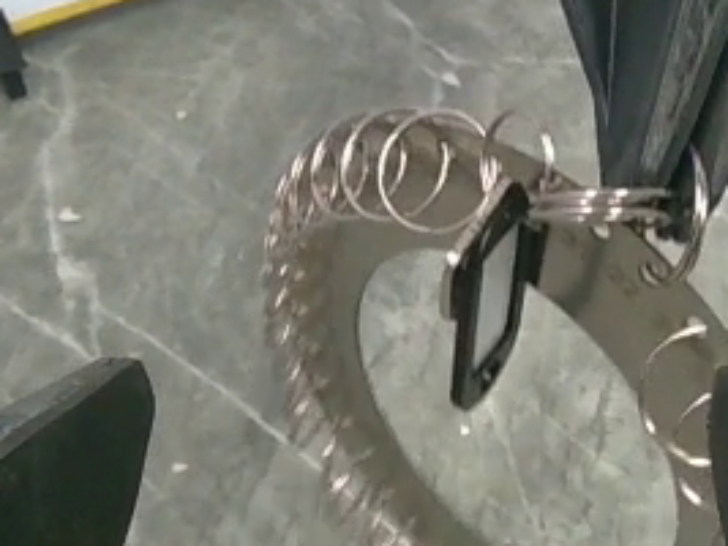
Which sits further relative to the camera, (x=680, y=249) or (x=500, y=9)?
(x=500, y=9)

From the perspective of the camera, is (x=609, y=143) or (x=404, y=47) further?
(x=404, y=47)

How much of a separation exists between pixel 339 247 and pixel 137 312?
251 millimetres

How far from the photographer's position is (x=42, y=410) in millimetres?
127

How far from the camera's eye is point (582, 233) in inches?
6.79

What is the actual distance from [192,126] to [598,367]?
0.23 m

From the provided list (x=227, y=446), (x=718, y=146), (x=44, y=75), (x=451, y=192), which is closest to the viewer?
(x=718, y=146)

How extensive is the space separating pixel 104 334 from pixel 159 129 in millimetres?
119

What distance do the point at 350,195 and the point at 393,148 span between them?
0.050 feet

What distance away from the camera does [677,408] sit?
0.18 m

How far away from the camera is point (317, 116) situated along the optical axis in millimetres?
524

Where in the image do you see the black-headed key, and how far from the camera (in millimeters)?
[492,304], 180 millimeters

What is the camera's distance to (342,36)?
1.839ft

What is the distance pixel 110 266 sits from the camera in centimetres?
47.0

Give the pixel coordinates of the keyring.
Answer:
(314, 184)

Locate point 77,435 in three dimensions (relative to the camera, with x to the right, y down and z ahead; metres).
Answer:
(-0.033, 0.019, 0.129)

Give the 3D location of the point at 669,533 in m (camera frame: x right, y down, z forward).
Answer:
(0.112, 0.095, 0.382)

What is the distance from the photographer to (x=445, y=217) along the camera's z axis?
0.19 meters

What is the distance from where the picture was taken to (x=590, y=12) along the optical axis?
19.4 cm
